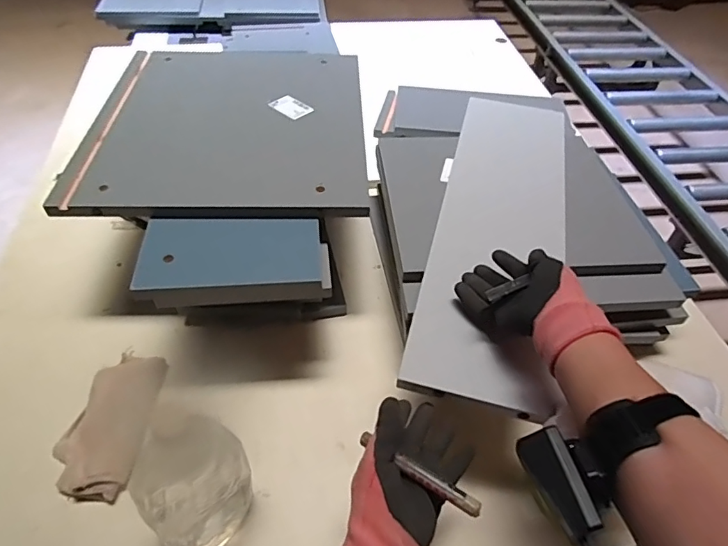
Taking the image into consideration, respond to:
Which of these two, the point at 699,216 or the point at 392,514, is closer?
the point at 392,514

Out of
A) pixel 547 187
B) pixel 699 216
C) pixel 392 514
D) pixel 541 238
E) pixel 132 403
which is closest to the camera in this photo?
pixel 392 514

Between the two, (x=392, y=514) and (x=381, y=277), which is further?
(x=381, y=277)

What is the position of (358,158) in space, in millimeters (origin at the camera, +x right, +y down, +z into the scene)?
(-7, -153, 671)

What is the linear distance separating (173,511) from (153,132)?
1.636ft

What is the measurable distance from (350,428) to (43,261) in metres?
0.555

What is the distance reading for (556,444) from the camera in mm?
340

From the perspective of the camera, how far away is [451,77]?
127.7cm

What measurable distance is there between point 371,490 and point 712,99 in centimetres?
264.5

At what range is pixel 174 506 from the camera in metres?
0.411

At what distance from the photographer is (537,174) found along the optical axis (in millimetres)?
729

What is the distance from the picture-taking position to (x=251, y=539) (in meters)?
0.514

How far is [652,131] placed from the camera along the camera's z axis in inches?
99.40

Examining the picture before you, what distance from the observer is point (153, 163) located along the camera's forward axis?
65.2 centimetres

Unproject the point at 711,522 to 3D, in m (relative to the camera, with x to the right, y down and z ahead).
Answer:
(0.180, 0.129, 0.260)

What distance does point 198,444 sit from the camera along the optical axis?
1.436 ft

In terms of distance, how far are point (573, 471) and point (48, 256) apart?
31.43 inches

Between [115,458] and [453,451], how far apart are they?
361 mm

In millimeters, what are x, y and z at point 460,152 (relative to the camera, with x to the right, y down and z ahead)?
(145, -182, 757)

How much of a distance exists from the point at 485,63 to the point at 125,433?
3.878ft

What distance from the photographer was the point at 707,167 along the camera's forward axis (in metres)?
2.295

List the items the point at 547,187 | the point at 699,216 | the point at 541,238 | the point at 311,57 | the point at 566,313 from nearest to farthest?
the point at 566,313 < the point at 541,238 < the point at 547,187 < the point at 311,57 < the point at 699,216
